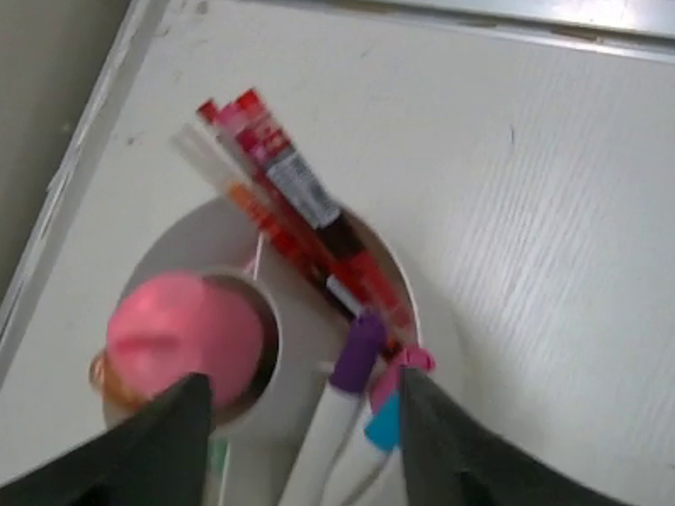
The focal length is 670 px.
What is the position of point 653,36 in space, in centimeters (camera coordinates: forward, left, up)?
(34.3, -15.8, 10.8)

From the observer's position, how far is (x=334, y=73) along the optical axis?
403 mm

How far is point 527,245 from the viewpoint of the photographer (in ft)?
1.07

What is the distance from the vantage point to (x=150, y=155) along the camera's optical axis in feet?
1.47

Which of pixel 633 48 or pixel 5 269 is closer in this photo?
pixel 633 48

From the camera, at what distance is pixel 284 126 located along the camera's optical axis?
0.41 metres

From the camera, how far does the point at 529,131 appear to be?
34.3cm

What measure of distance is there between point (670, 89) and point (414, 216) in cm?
13.4

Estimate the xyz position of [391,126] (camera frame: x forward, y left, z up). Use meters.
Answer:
(0.377, -0.030, 0.069)

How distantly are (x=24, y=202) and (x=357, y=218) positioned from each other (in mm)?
345

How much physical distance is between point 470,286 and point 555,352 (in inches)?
2.04

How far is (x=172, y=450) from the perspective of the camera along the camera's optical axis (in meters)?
0.11

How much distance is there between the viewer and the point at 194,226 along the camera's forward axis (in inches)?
11.81

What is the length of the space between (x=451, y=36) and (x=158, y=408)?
0.31 metres

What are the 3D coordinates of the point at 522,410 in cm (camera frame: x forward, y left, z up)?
(30.6, -8.5, -7.3)

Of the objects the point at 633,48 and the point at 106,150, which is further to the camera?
the point at 106,150

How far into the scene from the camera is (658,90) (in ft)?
1.06

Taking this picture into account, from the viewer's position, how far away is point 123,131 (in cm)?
46.5

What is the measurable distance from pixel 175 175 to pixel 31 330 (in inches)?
5.79

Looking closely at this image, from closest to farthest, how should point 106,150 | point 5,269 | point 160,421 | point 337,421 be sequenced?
1. point 160,421
2. point 337,421
3. point 106,150
4. point 5,269

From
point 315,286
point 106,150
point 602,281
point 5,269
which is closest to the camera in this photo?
point 315,286

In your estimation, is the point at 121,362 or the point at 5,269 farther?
the point at 5,269

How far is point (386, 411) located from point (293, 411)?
40mm
